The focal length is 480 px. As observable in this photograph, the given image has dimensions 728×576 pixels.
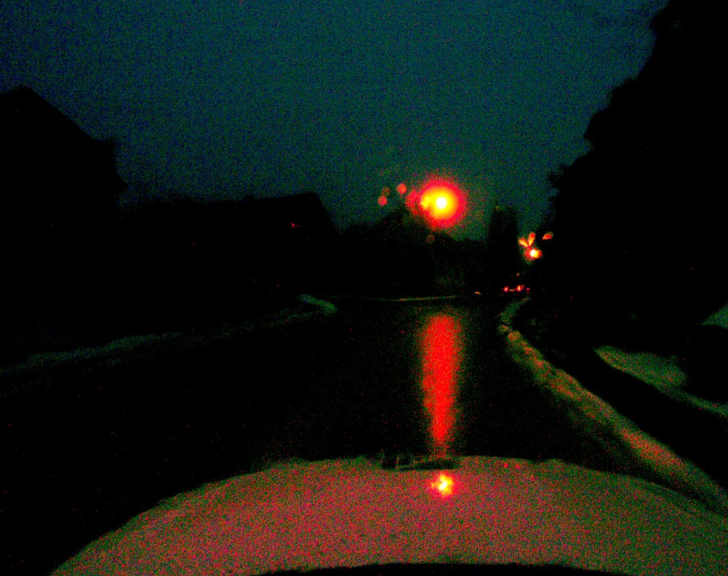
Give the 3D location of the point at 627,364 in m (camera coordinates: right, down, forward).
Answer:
(4.56, 1.31, 7.85)

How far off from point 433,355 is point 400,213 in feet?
144

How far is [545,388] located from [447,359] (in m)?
3.02

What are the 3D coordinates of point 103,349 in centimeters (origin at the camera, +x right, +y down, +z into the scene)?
(-522, 123, 1029)

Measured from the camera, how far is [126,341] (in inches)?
446

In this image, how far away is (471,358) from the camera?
9349 mm

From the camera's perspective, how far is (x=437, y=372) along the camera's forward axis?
25.5 feet

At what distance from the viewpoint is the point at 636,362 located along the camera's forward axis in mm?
7803

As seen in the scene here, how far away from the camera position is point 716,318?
584 cm

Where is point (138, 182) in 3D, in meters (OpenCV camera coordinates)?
(-5.98, -2.79, 13.37)

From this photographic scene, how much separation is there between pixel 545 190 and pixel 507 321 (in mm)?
6868

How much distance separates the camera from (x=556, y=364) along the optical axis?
7.85 meters

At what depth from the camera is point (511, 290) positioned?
150 ft

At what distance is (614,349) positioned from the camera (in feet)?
29.3

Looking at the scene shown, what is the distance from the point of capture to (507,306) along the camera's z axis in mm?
26004

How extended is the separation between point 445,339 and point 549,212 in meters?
4.22
